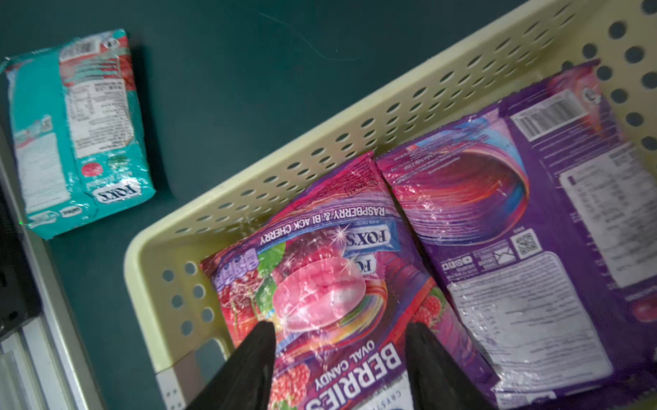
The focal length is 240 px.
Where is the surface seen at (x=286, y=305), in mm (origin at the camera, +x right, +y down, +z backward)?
(-23, 53, -141)

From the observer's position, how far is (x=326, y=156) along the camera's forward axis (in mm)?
136

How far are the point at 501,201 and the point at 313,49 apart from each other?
18.8cm

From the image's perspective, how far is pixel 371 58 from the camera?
204mm

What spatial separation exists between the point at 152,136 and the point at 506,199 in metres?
0.30

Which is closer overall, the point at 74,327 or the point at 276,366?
the point at 276,366

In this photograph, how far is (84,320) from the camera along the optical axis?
240 mm

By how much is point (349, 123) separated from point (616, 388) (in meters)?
0.18

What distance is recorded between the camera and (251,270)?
0.489 ft

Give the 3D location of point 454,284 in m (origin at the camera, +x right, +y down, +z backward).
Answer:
(0.074, 0.043, -0.141)

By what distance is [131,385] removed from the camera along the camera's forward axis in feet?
0.74

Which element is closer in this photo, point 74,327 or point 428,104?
point 428,104

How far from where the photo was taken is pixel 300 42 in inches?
8.54

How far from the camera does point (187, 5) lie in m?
0.24

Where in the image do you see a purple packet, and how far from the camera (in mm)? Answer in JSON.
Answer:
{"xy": [542, 213], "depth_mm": 131}

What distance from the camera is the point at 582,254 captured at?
0.12m

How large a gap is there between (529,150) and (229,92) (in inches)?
9.35

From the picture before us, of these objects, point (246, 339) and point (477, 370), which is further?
point (477, 370)

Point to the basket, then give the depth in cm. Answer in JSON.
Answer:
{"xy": [318, 145], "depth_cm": 12.1}
